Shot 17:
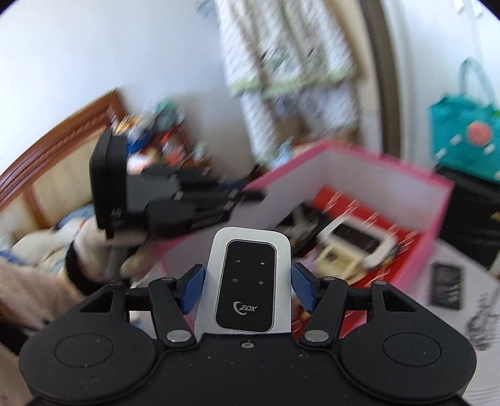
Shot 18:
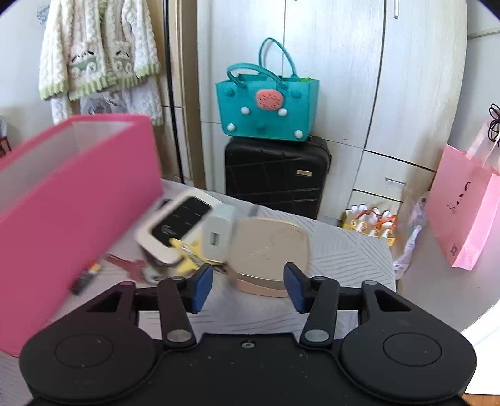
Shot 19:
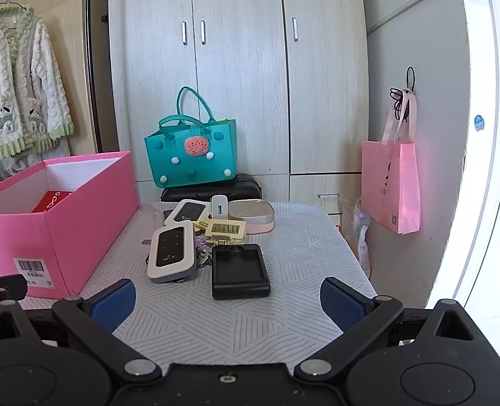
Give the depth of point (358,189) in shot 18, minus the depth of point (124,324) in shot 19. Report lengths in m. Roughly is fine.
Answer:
0.69 metres
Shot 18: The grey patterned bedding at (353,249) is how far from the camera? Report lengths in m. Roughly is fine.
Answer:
0.24 metres
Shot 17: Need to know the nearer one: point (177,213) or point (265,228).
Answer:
point (177,213)
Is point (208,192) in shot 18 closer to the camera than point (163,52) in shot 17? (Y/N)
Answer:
Y
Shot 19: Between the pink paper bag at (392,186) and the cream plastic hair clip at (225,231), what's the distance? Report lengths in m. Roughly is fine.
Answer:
0.65 metres
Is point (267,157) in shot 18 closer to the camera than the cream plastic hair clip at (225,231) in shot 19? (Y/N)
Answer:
N
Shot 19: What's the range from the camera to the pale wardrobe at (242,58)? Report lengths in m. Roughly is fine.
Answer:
1.08 metres
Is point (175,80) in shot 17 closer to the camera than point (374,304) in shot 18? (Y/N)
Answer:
N
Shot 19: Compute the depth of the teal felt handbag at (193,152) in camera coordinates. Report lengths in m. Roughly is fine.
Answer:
0.99 metres
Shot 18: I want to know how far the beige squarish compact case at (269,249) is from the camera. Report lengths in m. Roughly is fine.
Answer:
0.21 metres
